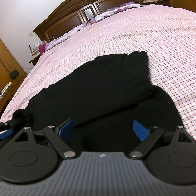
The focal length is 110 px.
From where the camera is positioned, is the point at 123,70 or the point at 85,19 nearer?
the point at 123,70

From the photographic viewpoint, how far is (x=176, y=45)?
0.713 ft

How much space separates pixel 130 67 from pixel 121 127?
0.14 m

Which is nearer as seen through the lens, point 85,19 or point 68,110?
point 68,110

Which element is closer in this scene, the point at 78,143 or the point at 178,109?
the point at 178,109

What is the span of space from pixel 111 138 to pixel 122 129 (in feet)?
0.07

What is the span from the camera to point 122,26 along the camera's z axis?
55.2cm

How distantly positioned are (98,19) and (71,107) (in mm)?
1412

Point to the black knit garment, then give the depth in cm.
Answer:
(97,84), 25.1 cm

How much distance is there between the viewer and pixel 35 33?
179.5 cm

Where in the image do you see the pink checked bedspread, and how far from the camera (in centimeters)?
(179, 49), 20.4 centimeters

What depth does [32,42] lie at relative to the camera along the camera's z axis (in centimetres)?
192.7

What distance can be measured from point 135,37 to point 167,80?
24.4 centimetres

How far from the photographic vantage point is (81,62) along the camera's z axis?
385 millimetres

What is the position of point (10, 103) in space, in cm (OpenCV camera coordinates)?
(-66.9, 4.6, 66.5)

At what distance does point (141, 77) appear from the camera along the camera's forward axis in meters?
0.20

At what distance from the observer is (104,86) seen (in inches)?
9.19

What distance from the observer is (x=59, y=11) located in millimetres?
1504

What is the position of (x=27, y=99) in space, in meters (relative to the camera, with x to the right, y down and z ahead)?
(-0.331, 0.010, 0.456)
